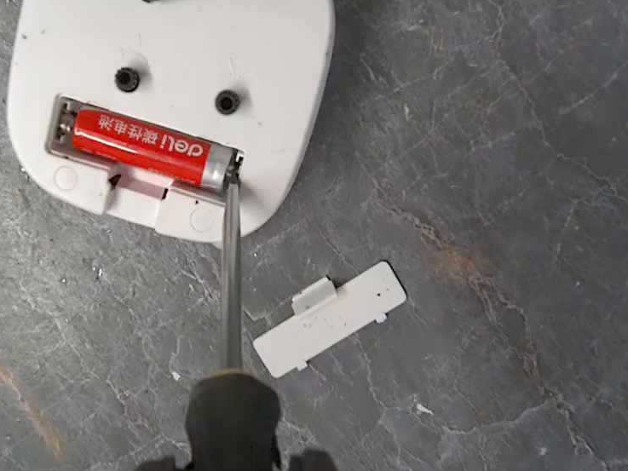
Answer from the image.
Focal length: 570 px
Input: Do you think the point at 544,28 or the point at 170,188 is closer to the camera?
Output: point at 170,188
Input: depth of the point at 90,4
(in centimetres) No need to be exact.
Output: 15
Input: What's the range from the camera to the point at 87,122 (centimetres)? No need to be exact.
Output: 16
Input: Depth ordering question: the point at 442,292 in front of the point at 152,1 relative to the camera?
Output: no
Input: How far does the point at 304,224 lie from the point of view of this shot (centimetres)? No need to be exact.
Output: 22
